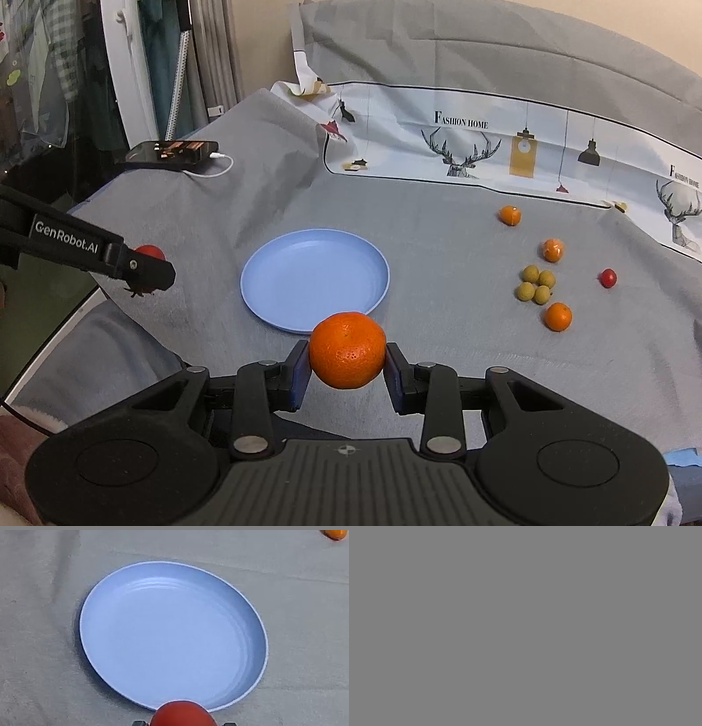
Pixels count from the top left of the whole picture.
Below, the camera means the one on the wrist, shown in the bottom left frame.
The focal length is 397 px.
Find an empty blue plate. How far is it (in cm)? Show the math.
Pixel: (172, 632)
Edges: (79, 634), (267, 639)
Size in the image = √((267 - 79)² + (639 - 634)²) = 188 px
True size ≈ 19.9 cm
Distance = focal length · true size / size in the image = 397 · 19.9 / 188 = 42.0 cm
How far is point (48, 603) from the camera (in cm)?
37.0
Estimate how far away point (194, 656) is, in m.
0.42
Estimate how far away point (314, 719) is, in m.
0.41
